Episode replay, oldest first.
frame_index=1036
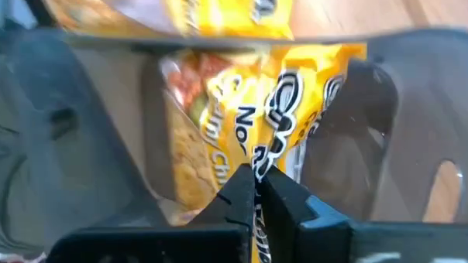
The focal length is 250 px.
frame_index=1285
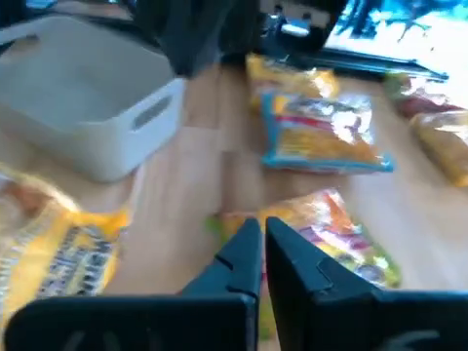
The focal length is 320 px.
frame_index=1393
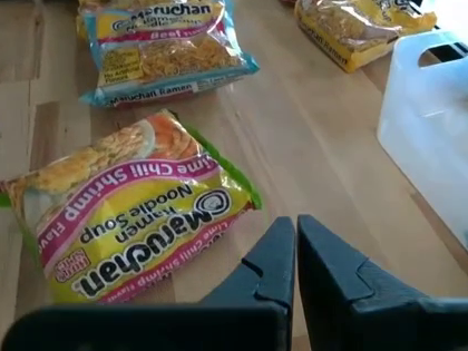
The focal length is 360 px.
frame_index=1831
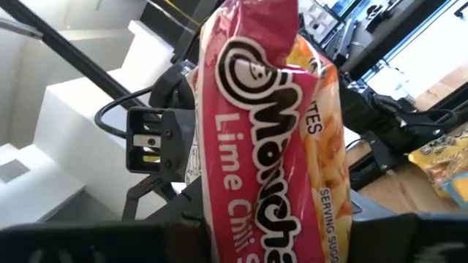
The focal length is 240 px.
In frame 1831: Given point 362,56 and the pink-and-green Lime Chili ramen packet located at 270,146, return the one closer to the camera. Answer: pink-and-green Lime Chili ramen packet located at 270,146
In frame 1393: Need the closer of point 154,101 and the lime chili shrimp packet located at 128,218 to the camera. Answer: lime chili shrimp packet located at 128,218
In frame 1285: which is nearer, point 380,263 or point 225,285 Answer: point 225,285
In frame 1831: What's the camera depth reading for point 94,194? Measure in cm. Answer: 301.7
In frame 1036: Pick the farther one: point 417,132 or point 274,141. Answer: point 417,132
